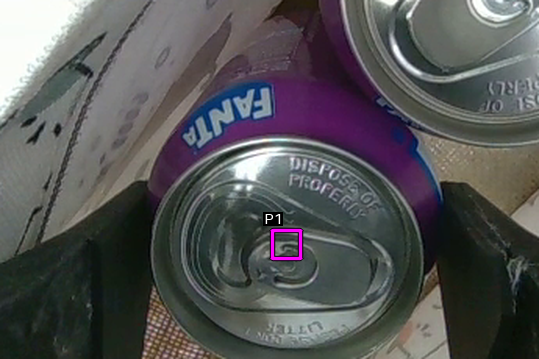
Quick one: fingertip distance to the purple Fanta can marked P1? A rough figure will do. 3 centimetres
